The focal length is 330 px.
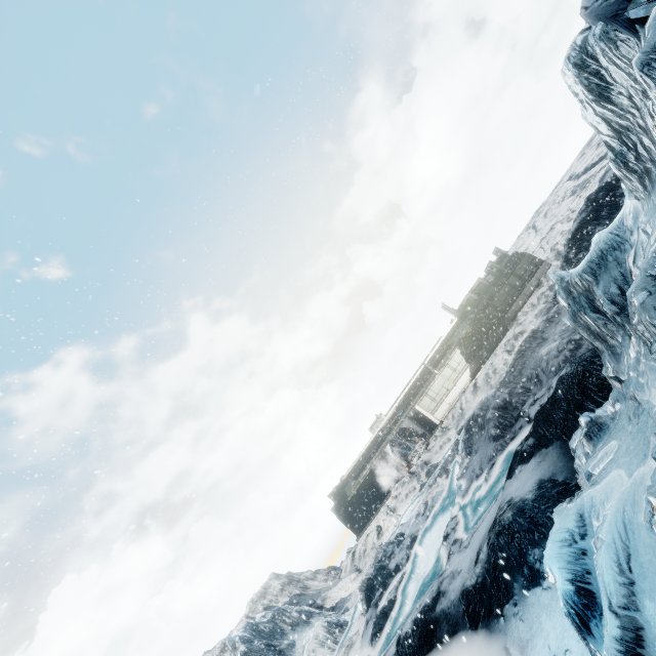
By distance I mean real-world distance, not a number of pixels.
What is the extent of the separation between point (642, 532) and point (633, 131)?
5.50 metres

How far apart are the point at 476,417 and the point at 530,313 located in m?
14.8

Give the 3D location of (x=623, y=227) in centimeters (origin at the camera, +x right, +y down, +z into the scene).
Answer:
(480, -164, 532)

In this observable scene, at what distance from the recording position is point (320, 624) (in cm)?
1972

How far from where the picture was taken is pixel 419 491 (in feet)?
83.0

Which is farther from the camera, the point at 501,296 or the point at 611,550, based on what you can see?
the point at 501,296

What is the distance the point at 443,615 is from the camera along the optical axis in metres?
9.52

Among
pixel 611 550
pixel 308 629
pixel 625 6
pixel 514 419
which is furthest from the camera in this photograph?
pixel 308 629

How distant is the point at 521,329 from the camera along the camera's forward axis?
88.5 ft

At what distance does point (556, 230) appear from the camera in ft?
127

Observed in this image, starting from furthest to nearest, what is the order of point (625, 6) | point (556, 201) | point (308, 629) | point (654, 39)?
point (556, 201) → point (308, 629) → point (625, 6) → point (654, 39)

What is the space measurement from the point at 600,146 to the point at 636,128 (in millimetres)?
57215

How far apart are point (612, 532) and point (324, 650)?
20.4 metres

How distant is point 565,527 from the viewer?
6113 millimetres

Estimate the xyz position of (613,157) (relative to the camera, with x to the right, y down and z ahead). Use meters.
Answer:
(4.10, -2.45, 4.71)

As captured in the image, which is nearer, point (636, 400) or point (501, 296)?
point (636, 400)

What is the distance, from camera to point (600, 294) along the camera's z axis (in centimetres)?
573

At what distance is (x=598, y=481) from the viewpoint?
20.0 feet

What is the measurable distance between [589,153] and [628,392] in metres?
60.4

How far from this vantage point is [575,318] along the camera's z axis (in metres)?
6.48

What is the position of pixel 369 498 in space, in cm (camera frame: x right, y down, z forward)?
(417, 1715, 3297)

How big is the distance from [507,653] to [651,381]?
616 centimetres

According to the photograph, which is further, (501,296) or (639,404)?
(501,296)
